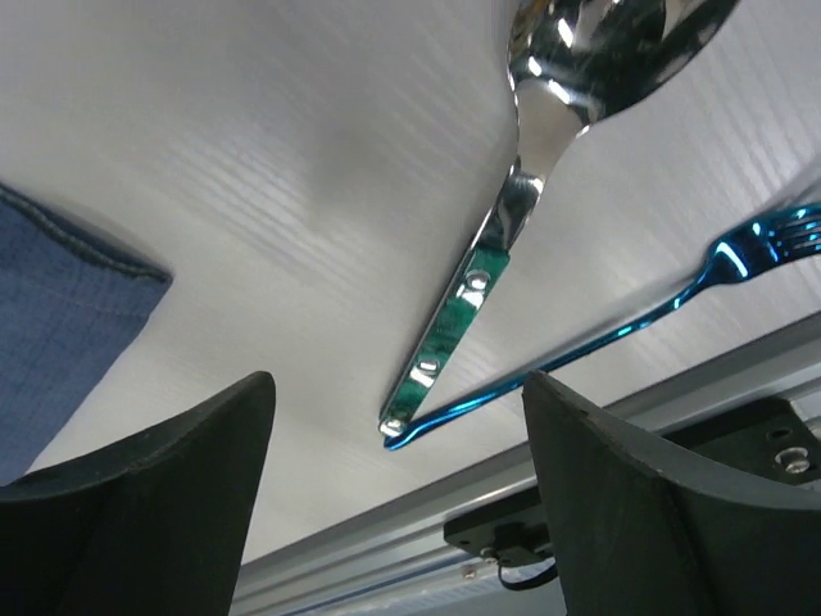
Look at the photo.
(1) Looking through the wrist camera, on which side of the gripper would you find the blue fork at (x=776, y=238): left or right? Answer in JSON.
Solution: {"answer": "right"}
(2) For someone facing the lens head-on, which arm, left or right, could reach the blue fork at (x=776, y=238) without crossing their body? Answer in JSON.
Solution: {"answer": "left"}
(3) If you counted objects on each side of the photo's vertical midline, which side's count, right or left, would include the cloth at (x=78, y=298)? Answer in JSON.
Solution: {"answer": "left"}
